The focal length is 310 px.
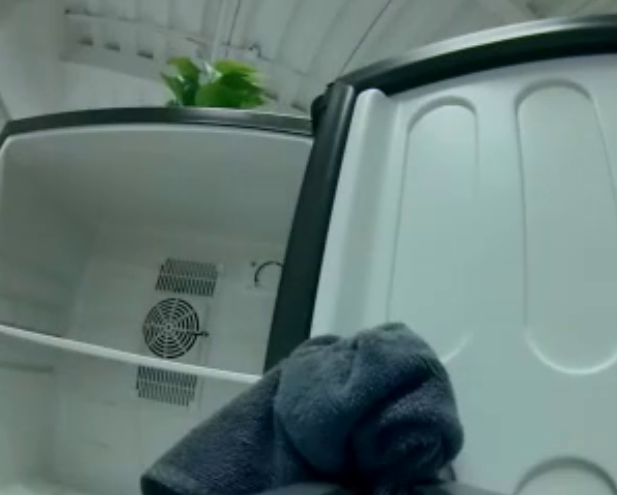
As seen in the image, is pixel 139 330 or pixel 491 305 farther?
pixel 139 330

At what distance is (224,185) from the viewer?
35.0 cm

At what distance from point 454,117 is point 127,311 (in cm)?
46.7

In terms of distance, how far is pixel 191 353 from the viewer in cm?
40.4

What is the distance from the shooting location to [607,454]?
0.187 feet

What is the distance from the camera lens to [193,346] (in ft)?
1.337

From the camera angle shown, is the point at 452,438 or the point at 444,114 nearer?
the point at 452,438

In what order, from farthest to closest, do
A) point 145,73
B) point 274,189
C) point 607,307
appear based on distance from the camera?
point 145,73 > point 274,189 > point 607,307

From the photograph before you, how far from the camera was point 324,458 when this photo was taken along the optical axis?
8.9 centimetres

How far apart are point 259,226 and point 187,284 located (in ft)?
0.451

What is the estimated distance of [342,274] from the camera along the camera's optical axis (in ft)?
0.461

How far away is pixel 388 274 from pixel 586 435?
0.108 m

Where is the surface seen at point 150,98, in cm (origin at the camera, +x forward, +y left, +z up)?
(266.6, 137.3, 129.6)

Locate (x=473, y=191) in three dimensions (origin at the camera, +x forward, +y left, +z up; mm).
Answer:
(136, -75, 29)

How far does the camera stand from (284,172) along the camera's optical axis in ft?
1.010

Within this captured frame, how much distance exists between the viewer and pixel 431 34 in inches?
65.89

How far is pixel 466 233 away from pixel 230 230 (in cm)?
36.5

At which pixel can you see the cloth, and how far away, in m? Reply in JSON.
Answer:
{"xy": [342, 411], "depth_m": 0.090}
